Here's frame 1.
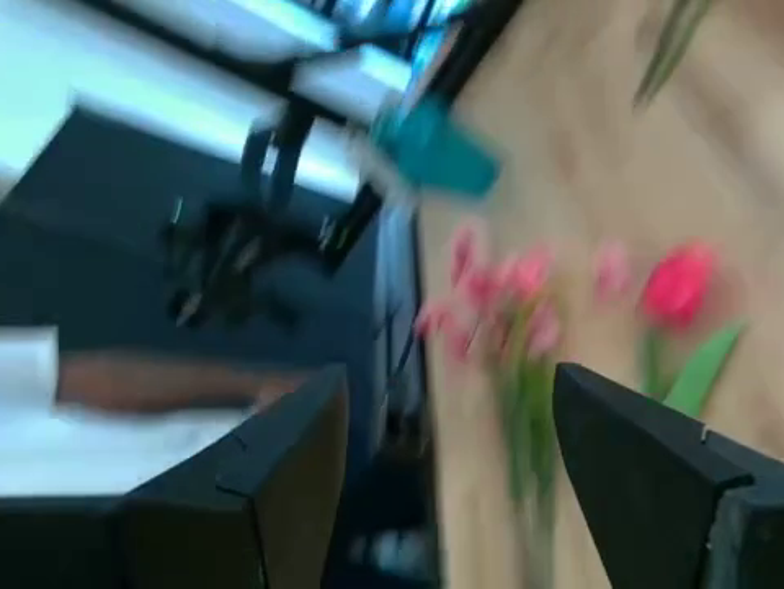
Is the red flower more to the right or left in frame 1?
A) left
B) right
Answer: B
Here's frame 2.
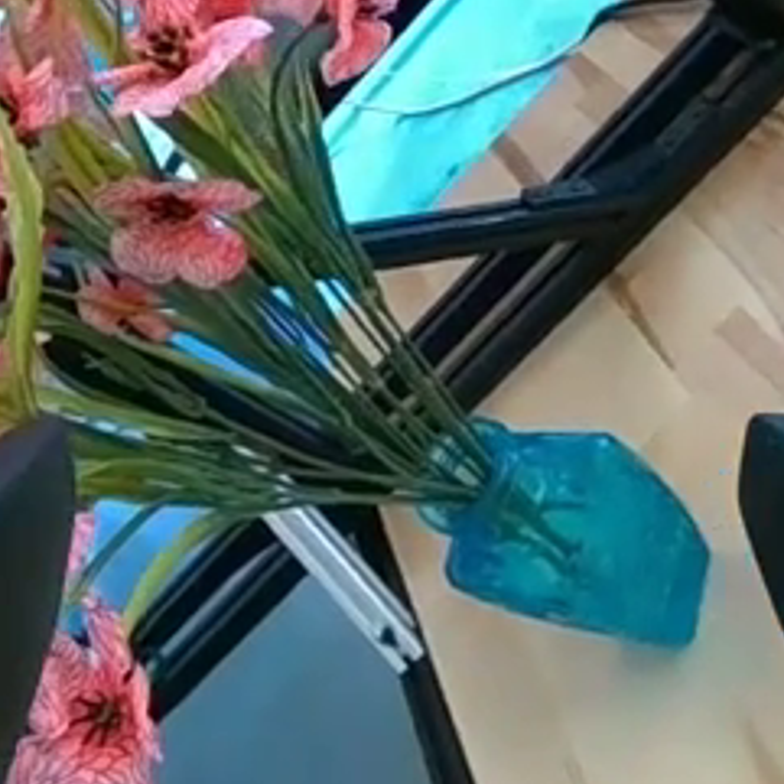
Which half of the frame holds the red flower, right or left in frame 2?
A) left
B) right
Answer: A
